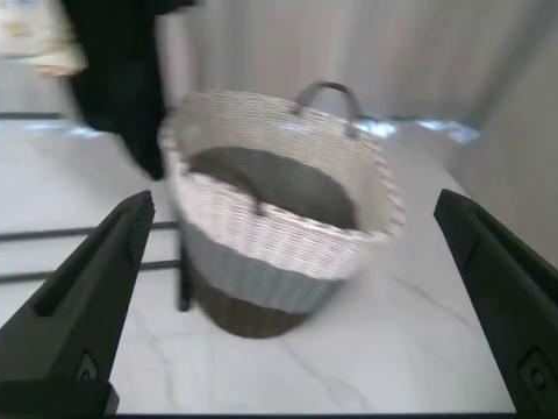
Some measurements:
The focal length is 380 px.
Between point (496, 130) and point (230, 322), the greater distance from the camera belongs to point (496, 130).
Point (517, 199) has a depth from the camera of 120 cm.
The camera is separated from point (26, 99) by 134 cm.
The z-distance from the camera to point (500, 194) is 126 cm.
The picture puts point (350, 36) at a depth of 135 cm.
